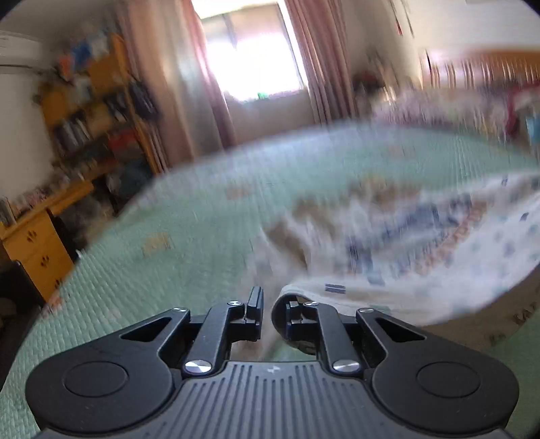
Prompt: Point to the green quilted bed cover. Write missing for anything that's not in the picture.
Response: (189, 257)

